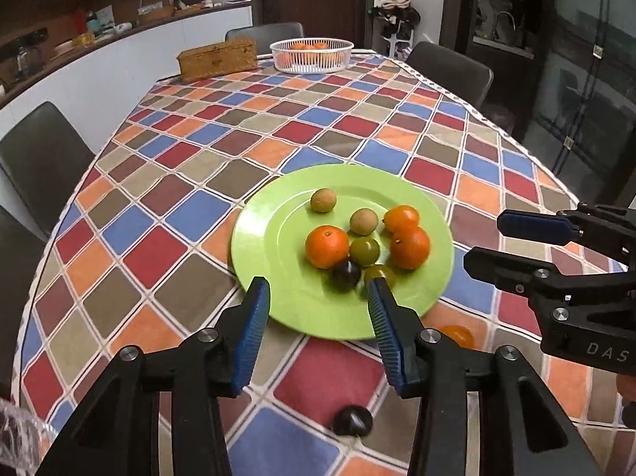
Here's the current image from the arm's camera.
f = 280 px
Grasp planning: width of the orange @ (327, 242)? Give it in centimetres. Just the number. 3.8
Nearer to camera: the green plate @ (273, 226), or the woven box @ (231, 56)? green plate
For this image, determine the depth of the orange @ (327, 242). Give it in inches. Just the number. 9.3
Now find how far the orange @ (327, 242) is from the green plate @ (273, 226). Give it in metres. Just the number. 0.073
